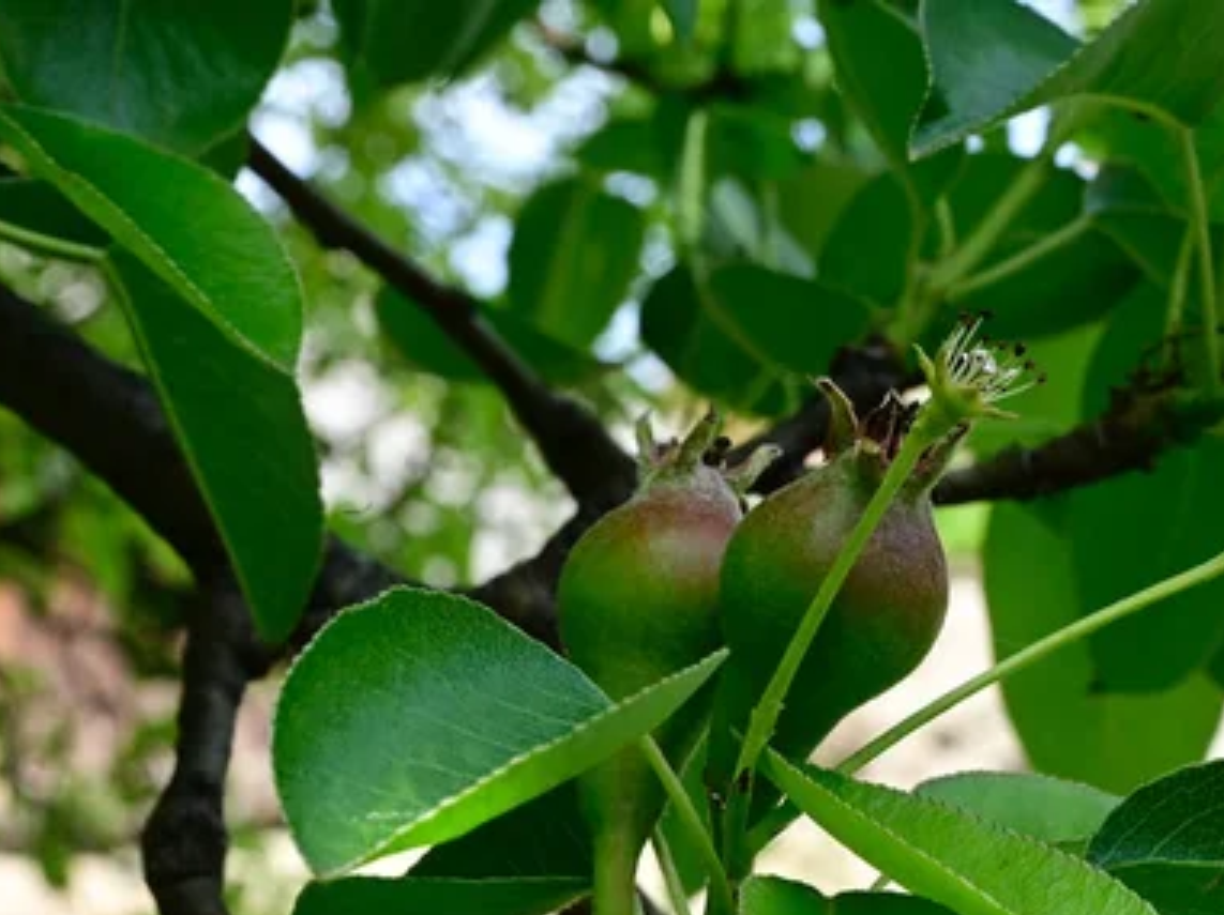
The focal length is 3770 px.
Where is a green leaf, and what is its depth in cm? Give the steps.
Location: (438, 727)
Edge pixels: (277, 759), (721, 662)
Apparent size = √((721 - 277)² + (759 - 662)²) = 454 px
Physical size ≈ 3.9 cm
Distance = focal length × physical size / apparent size = 3770 × 3.9 / 454 = 32.4 cm
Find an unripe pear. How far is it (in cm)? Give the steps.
Location: (862, 605)
Edge pixels: (724, 781), (910, 409)
Apparent size = √((910 - 724)² + (781 - 409)²) = 416 px
Physical size ≈ 3.9 cm
Distance = focal length × physical size / apparent size = 3770 × 3.9 / 416 = 35.3 cm
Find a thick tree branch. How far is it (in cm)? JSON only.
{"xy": [207, 833], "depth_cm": 48.7}
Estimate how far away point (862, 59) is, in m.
0.51
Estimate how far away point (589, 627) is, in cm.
36.0
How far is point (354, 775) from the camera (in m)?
0.32
